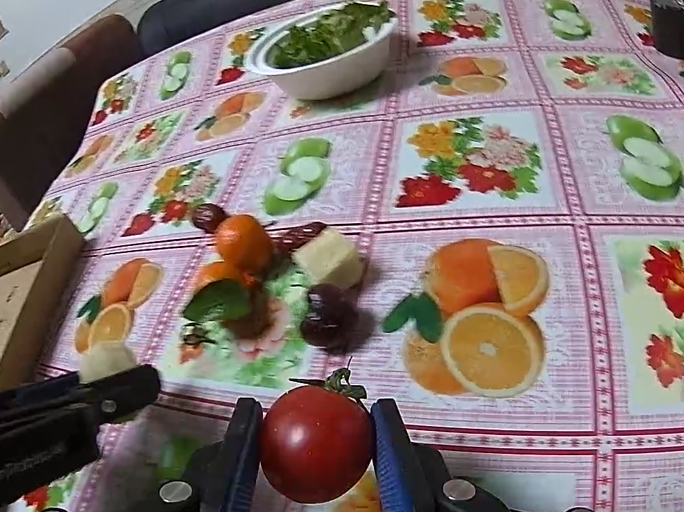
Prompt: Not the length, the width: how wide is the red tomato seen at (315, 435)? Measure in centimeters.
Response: About 3.0 cm.

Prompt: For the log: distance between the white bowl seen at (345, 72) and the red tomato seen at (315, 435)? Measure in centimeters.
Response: About 32.0 cm.

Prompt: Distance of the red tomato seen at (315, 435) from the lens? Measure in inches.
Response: About 4.1 in.

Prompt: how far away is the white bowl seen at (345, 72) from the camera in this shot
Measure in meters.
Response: About 0.327 m.

